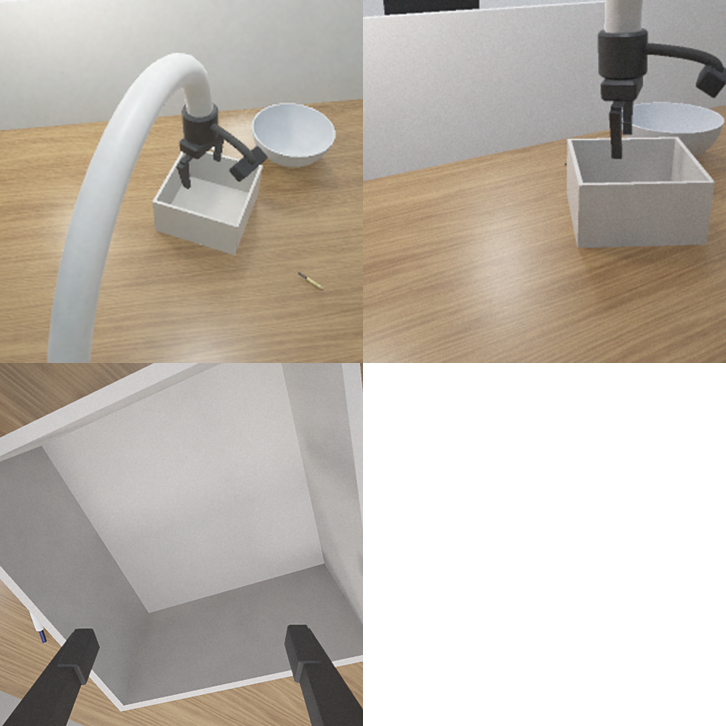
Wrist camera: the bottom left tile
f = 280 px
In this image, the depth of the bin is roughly 20.5 cm.
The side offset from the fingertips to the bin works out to 0.5 cm to the left.
